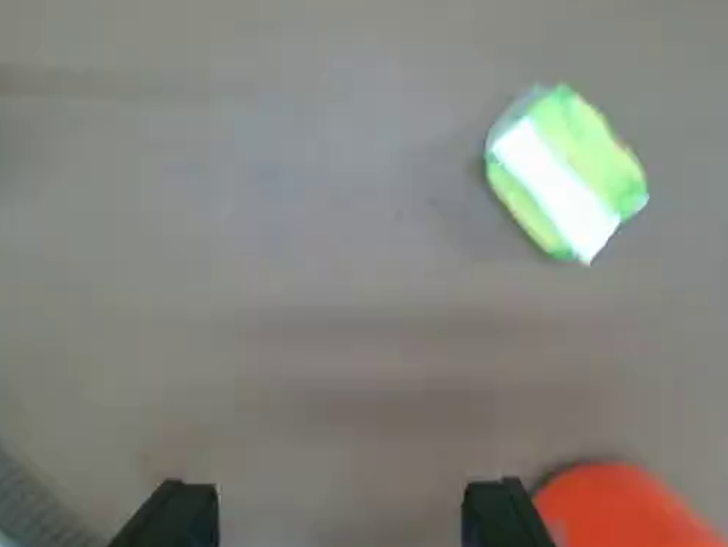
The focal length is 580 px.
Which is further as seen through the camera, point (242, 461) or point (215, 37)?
point (242, 461)

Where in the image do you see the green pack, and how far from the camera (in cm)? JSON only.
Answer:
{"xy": [565, 172], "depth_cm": 50.7}

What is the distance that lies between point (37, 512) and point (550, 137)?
621 millimetres

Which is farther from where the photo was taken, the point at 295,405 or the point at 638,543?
the point at 295,405

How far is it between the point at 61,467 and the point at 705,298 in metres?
0.678

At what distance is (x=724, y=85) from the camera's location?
55.3 centimetres

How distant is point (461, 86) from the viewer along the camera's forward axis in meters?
0.549

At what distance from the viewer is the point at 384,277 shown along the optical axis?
56.4cm

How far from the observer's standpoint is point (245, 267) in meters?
0.561

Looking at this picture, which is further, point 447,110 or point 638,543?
point 447,110

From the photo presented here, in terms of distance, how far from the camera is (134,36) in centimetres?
54.0

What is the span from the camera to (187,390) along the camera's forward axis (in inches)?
22.50

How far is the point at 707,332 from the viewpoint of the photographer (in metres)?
0.575

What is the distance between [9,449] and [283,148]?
409 mm

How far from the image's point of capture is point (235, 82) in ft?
1.789

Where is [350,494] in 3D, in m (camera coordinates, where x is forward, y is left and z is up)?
(0.584, 0.014, -0.230)

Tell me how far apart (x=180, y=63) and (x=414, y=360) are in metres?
0.358

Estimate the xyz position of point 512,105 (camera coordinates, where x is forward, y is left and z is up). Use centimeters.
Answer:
(54.5, -13.9, 15.7)

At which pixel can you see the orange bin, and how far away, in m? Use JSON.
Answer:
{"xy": [651, 532], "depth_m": 0.441}
